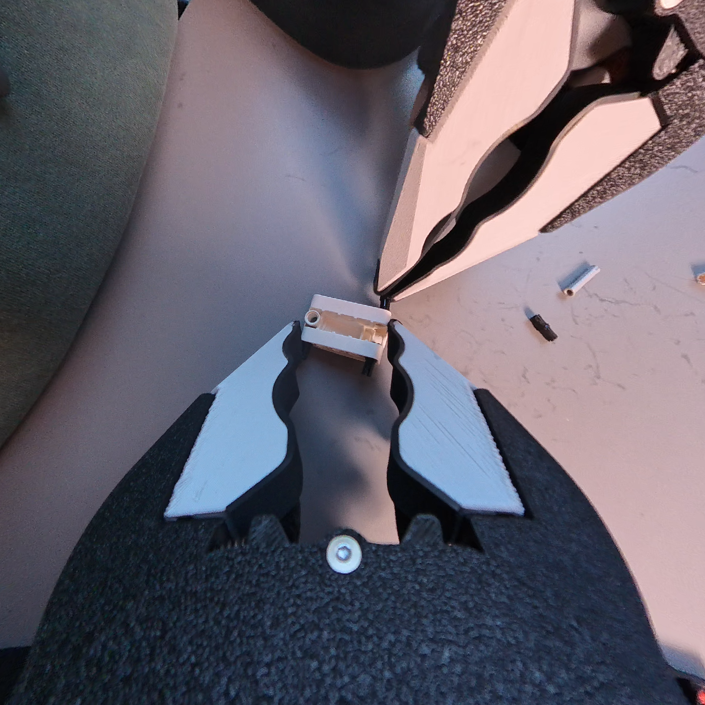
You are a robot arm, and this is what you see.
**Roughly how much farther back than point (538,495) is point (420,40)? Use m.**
0.120

